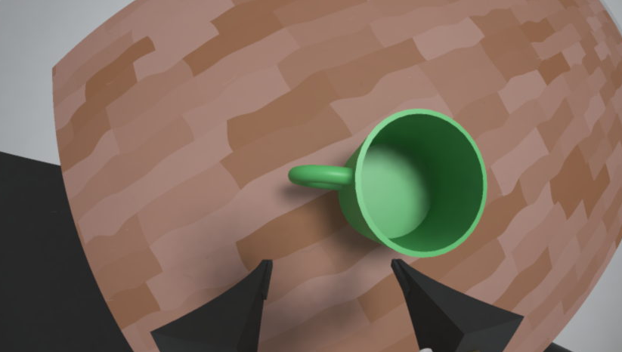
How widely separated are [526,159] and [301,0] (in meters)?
0.286

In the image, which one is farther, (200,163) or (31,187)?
(31,187)

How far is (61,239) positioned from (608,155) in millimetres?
962

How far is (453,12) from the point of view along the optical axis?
235mm

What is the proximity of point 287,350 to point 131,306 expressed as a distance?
5.98 inches

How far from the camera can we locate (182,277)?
0.198 metres

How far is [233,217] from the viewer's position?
0.672ft

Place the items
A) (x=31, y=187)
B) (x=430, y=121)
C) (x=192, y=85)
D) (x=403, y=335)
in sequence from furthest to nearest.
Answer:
1. (x=31, y=187)
2. (x=192, y=85)
3. (x=403, y=335)
4. (x=430, y=121)

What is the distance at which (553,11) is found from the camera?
9.82 inches

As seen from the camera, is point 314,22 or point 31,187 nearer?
point 314,22

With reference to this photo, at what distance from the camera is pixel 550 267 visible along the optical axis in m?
0.202

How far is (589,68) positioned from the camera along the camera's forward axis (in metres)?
0.239

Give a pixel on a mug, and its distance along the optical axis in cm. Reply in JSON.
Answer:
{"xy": [409, 183], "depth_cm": 20.6}

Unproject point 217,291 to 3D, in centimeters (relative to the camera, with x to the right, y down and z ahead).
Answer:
(-7.7, 9.6, 19.7)

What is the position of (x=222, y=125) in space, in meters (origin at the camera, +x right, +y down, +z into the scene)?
(-0.074, -0.042, 0.214)

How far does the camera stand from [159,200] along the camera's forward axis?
0.205m

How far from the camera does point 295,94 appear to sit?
0.218 m

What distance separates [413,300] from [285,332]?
0.441 ft
